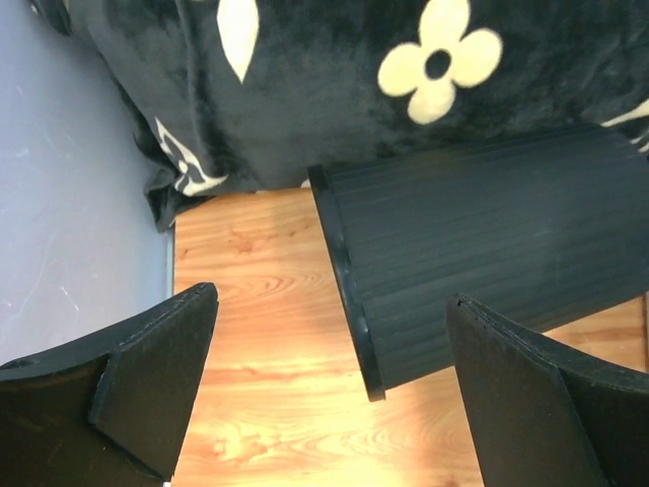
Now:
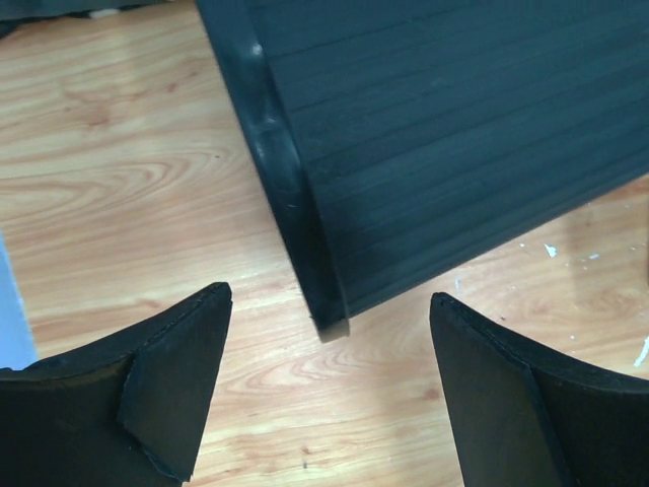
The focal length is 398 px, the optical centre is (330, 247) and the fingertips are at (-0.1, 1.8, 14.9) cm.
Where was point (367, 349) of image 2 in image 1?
[400, 433]
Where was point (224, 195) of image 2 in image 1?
[313, 303]
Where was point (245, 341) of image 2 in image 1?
[309, 410]
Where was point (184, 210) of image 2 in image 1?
[286, 310]
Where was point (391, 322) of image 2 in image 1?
[421, 414]
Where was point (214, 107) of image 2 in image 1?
[316, 247]
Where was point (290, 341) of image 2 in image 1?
[342, 416]
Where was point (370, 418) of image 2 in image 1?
out of view
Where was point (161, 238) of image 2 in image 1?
[268, 327]
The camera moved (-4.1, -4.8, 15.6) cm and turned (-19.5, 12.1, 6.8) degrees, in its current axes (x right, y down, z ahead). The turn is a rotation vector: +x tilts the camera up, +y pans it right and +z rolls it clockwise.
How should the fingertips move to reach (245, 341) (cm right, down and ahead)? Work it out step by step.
In image 1: (309, 410)
Lens distortion: small
Without the rotation = (309, 410) rotated by (19.5, -12.1, -6.8) degrees = (238, 275)
Shift in y = 275 - 341 = -66 px
Pixels from centre = 275 - 247 = 28 px
Depth = (focal length * move down - pixels from centre * move ahead) / shift = (398 * (-4.8) - 28 * 15.6) / (-66) = (-1910.4 - 436.8) / (-66) = -2347.2 / (-66) = 35.6 cm
Right of the camera = (x - centre x) * depth / focal length = (245 - 330) * 35.6 / 398 = -7.6 cm
Down from the camera = (y - centre y) * depth / focal length = (341 - 247) * 35.6 / 398 = 8.4 cm
Offset = (right, down, depth) - fingertips = (-7.6, 8.4, 35.6) - (-0.1, 1.8, 14.9) = (-7.5, 6.6, 20.7) cm
Between the fingers? no
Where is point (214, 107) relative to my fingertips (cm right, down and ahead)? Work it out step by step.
In image 1: (316, 247)
Lens distortion: small
Without the rotation = (316, 247) rotated by (19.5, -12.1, -6.8) degrees = (217, 111)
Shift in y = 111 - 107 = 4 px, too small to triangulate
Depth: about 34.2 cm
Right of the camera = (x - centre x) * depth / focal length = (214 - 330) * 34.2 / 398 = -10.0 cm
Down from the camera = (y - centre y) * depth / focal length = (107 - 247) * 34.2 / 398 = -12.0 cm
Offset = (right, down, depth) - fingertips = (-10.0, -12.0, 34.2) - (-0.1, 1.8, 14.9) = (-9.9, -13.8, 19.3) cm
Between the fingers? no
